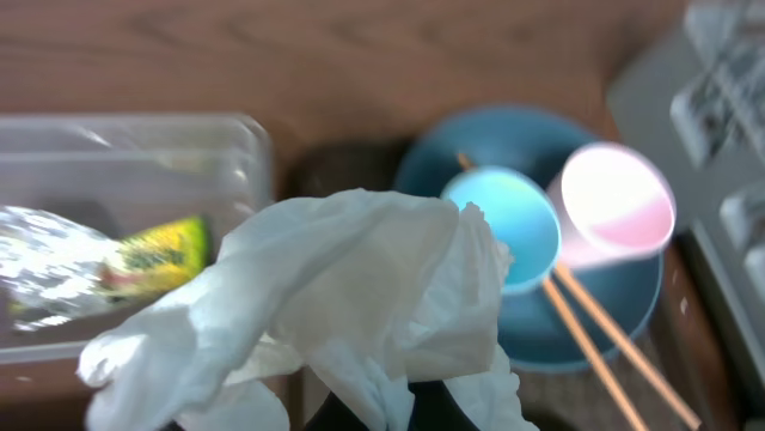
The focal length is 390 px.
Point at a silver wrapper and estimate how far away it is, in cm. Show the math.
Location: (54, 250)
Endpoints: (58, 216), (58, 323)
Size in pixels = 323 − 216 = 107 px
Physical size ≈ 7.3 cm
Distance from the camera = focal length × physical size ÷ size in pixels = 390 × 7.3 ÷ 107 = 26.6 cm
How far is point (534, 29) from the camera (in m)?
0.429
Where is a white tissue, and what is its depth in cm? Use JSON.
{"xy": [362, 271], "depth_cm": 8.9}
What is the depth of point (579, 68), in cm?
41.3
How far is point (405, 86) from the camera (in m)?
0.379
